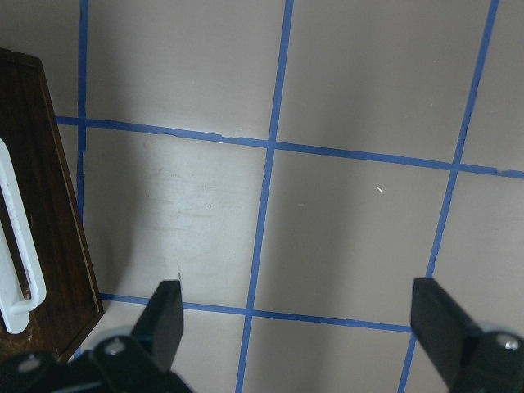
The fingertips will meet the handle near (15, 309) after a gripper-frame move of 0.244 m to the left, 0.101 m down and 0.162 m forward.
